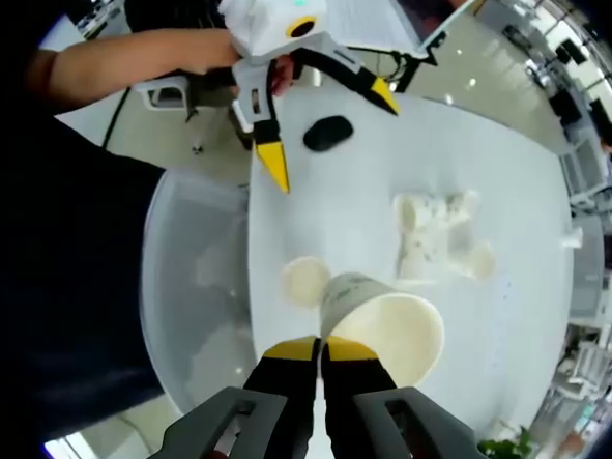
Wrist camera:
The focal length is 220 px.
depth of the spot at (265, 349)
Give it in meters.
0.35
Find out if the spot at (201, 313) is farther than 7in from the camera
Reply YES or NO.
YES
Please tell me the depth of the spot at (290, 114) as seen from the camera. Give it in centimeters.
41
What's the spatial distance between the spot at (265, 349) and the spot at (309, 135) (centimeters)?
41
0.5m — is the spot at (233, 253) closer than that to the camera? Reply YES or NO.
YES
